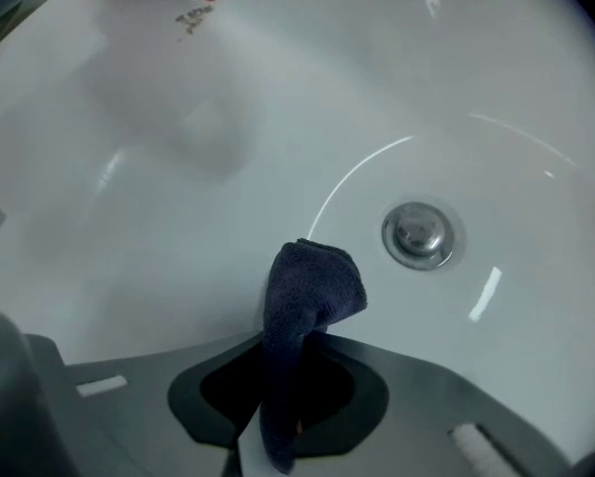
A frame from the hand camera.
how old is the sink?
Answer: can't tell from a photo.
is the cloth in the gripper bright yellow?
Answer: no, the cloth is dark blue.
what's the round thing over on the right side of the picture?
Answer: it's a shiny metal drain plug.
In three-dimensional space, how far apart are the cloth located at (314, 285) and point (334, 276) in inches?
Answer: Approximately 0.5 inches
